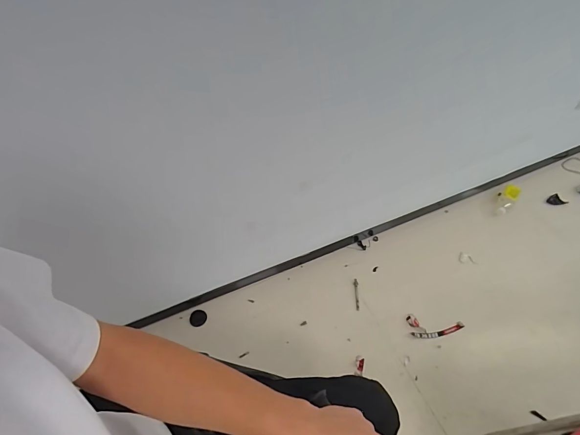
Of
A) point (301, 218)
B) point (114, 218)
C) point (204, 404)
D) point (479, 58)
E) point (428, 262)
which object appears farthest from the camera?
point (428, 262)

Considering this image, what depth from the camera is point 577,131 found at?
135.4 centimetres

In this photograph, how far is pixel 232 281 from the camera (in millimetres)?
1089

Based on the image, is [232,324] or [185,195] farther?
[232,324]

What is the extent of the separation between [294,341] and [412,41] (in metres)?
0.86

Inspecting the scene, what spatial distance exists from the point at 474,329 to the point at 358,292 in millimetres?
362

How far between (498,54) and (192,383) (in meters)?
0.93

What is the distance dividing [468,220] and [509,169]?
0.28 meters

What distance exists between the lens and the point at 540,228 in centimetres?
122.3

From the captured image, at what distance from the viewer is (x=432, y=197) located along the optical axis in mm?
1259

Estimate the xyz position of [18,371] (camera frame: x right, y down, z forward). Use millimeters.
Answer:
(-198, 113, 243)

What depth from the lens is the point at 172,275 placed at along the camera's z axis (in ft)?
3.26

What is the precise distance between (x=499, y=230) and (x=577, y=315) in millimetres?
359

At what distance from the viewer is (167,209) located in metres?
0.86

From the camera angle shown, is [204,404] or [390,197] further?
[390,197]

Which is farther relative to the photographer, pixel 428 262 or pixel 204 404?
pixel 428 262

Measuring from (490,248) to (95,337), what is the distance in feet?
4.08

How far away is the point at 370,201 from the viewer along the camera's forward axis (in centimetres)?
104.6

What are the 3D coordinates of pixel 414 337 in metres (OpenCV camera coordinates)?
(0.382, 0.368, 1.022)

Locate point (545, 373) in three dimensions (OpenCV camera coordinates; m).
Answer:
(0.682, 0.418, 0.892)

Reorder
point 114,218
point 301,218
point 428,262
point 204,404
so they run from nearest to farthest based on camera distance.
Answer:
point 204,404, point 114,218, point 301,218, point 428,262

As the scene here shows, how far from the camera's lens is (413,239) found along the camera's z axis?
1248 mm

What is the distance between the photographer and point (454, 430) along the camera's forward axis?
86.3 cm
